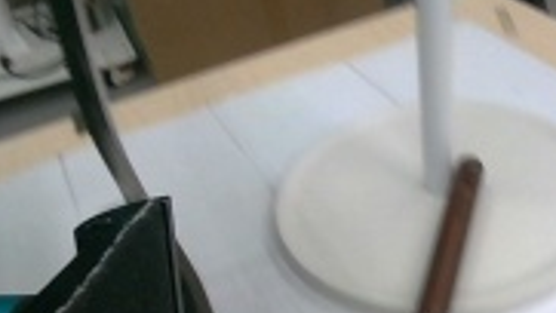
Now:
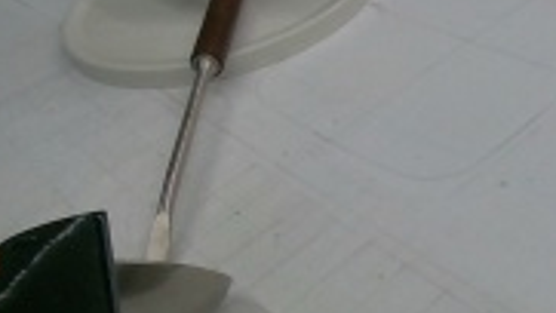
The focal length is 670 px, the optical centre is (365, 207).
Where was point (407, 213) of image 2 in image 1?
out of view
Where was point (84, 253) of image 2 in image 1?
on the gripper
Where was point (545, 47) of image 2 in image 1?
out of view
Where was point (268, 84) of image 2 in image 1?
out of view
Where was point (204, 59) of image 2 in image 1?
out of view
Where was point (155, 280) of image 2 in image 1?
out of view
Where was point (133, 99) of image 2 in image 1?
out of view
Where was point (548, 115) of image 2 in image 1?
out of view
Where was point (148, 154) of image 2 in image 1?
out of view
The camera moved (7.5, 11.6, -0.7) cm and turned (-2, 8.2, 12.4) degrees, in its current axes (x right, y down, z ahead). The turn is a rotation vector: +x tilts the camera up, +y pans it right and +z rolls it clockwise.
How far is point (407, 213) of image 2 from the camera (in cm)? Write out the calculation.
In image 1: out of view, so can't triangulate
Estimated depth ≈ 26.5 cm
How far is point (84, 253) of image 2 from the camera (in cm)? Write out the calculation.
In image 1: it moves with the camera, so can't triangulate
Estimated depth ≈ 8.5 cm
